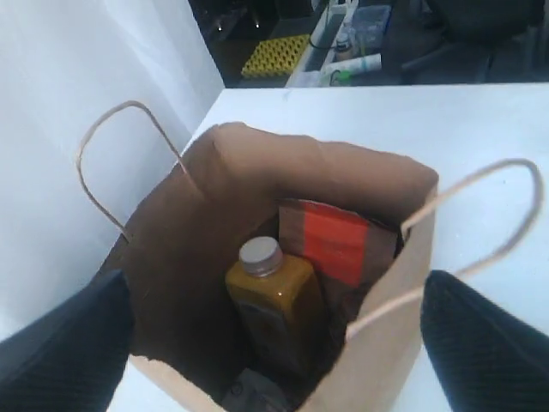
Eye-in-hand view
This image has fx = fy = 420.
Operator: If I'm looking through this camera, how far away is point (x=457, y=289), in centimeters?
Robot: 10.2 cm
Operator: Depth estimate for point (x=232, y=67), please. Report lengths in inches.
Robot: 95.3 in
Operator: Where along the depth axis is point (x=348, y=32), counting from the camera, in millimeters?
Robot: 2213 mm
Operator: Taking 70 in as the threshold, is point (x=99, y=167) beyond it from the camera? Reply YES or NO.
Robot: NO
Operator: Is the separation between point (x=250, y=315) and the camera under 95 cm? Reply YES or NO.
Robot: YES
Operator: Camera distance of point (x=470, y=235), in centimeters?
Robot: 52.5 cm
